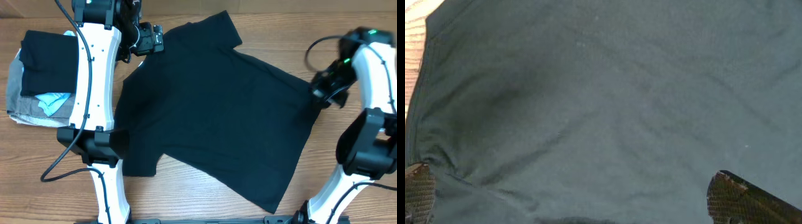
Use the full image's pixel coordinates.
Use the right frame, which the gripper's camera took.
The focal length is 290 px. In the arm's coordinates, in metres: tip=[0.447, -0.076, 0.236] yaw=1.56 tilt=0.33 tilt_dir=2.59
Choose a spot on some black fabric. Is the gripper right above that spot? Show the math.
Black fabric: pixel (626, 68)
Where the gripper would land: (535, 70)
Offset right in the image ≈ 0.107 m
Offset up in the image ≈ 0.001 m
Image right, in the arm's axes = (cos(yaw), sin(yaw)) = (cos(1.56), sin(1.56)) = (0.011, 1.000)
Image up, in the arm's axes = (-sin(yaw), cos(yaw)) = (-1.000, 0.011)
Move = offset right × image right + offset up × image up = 0.107 × (0.011, 1.000) + 0.001 × (-1.000, 0.011) = (0.000, 0.107) m
Target = tip + move = (0.447, -0.076) + (0.000, 0.107) = (0.447, 0.031) m
Length of the move = √(0.000² + 0.107²) = 0.107 m
Lined up (within 0.02 m)? 0.107 ≥ 0.02, so no
